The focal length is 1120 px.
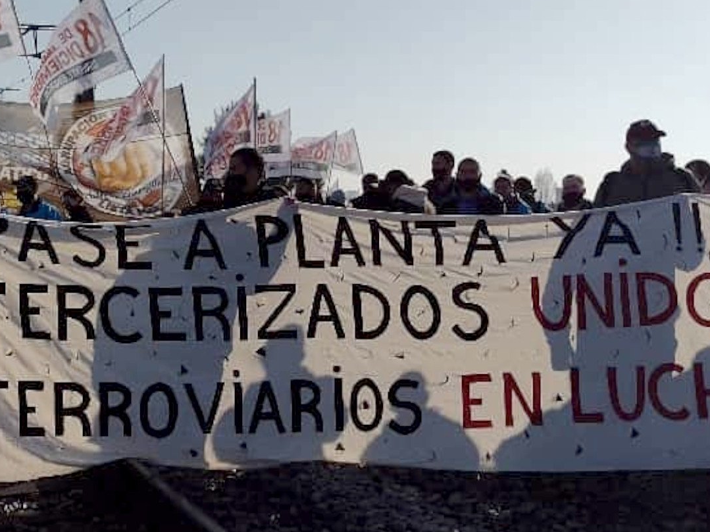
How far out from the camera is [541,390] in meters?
5.61

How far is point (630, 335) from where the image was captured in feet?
18.8

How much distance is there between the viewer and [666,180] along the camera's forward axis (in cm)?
660

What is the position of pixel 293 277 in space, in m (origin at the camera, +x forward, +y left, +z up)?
(5.45, 0.30, -0.05)

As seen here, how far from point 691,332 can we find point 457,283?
1.20 meters

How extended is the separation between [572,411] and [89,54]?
8.28 meters

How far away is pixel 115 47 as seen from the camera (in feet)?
39.9

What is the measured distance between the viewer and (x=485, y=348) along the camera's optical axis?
5.62 metres

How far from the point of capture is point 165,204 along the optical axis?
40.2ft

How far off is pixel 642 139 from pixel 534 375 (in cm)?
175

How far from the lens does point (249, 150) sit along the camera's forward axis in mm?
6231

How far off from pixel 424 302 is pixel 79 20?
7965 mm

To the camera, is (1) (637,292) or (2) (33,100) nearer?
(1) (637,292)

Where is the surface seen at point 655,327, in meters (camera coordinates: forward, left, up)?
(5.77, -1.49, -0.31)

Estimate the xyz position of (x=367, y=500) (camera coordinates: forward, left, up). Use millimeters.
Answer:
(5631, -62, -1182)

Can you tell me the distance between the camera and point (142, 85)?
11995 mm

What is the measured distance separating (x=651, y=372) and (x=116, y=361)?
8.65 feet

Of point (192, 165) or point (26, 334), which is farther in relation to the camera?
point (192, 165)

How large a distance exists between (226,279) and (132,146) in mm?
7370

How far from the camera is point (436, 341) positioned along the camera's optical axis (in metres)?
5.56
